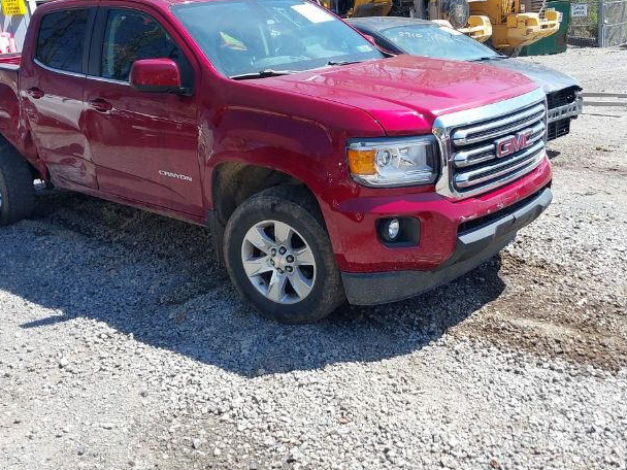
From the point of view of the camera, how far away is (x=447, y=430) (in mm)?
3323

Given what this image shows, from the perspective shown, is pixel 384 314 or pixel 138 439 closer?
pixel 138 439

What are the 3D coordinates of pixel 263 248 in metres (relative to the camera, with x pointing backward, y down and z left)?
(-4.25, 0.08, 0.31)

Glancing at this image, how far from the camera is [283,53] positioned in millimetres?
4842

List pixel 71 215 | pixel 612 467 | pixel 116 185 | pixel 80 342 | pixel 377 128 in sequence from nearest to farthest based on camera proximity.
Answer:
pixel 612 467
pixel 377 128
pixel 80 342
pixel 116 185
pixel 71 215

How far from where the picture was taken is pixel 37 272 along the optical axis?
5.56 meters

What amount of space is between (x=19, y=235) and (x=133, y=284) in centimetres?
195

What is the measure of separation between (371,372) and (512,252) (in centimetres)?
194

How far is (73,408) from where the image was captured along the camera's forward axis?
3.70m

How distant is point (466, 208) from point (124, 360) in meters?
2.18

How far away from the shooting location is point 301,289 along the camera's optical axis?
4159 millimetres

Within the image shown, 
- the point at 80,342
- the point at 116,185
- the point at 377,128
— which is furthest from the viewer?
the point at 116,185

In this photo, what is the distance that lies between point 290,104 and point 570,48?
2191cm

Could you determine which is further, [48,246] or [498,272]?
[48,246]

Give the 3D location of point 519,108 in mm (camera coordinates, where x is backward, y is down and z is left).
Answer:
(-4202, -769, -1251)

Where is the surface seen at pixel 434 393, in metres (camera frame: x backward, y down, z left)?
(-3.62, 0.82, -0.63)

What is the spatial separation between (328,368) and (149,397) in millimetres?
986

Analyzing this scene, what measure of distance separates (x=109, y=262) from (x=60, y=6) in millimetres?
2128

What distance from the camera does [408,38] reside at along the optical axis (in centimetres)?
816

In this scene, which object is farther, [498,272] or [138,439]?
[498,272]

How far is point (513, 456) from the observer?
123 inches

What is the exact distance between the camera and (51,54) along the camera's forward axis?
562 cm

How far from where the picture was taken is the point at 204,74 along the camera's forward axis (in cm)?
440
